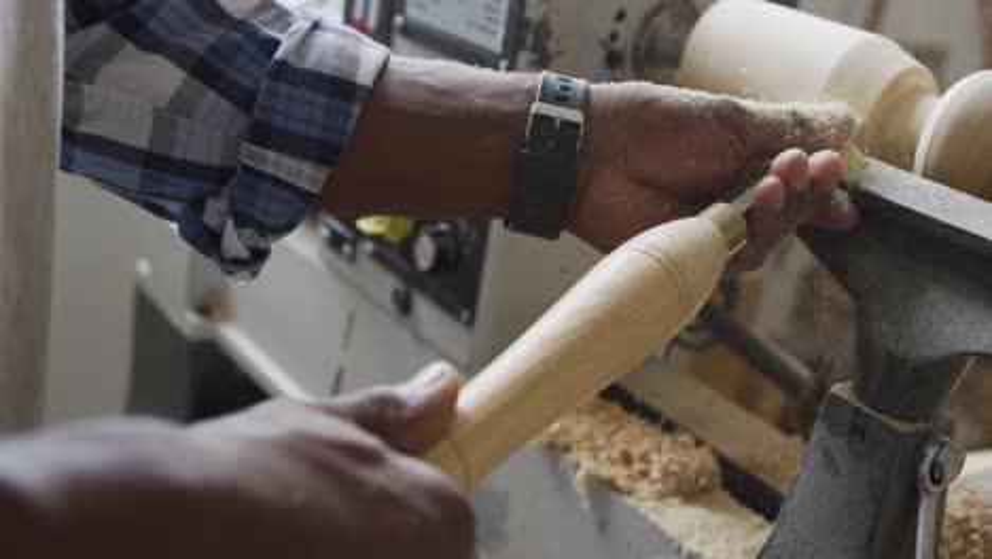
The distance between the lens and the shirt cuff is 82.2 centimeters.
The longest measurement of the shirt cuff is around 12.8 centimeters.
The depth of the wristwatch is 79.8 centimeters.
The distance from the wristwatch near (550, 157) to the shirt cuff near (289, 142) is 12.5 centimeters.
